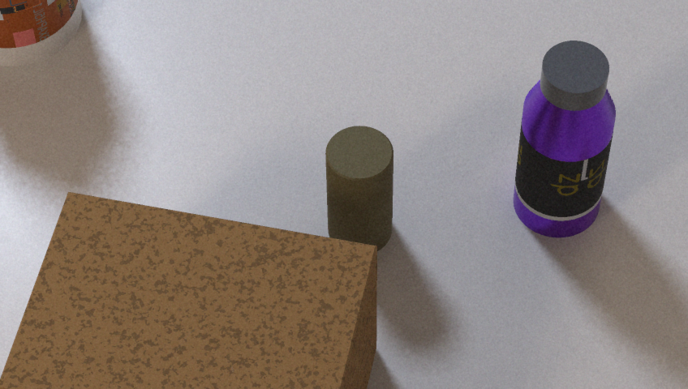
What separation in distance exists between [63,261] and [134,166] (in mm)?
145

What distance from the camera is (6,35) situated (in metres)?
0.968

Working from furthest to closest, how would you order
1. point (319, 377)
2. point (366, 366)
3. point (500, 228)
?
point (500, 228) > point (366, 366) > point (319, 377)

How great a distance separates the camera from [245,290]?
0.805 m

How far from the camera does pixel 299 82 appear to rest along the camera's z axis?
98.1 cm

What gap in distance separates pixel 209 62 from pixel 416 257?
160 mm

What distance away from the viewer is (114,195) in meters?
0.942

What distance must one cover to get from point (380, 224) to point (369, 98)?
0.096m

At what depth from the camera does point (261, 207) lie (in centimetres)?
93.7

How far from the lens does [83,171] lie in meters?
0.950

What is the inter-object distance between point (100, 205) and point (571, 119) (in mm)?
214

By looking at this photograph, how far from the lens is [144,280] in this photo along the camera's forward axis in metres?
0.808

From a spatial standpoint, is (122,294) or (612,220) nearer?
(122,294)

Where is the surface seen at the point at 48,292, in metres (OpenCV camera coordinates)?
(-0.125, 0.041, 0.805)

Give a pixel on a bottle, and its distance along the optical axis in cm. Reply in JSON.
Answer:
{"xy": [565, 142], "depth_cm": 86.2}

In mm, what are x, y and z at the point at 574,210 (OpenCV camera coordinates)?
(110, 8, 906)

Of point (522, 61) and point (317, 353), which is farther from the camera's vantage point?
point (522, 61)

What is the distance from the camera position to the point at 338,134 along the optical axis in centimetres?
88.2
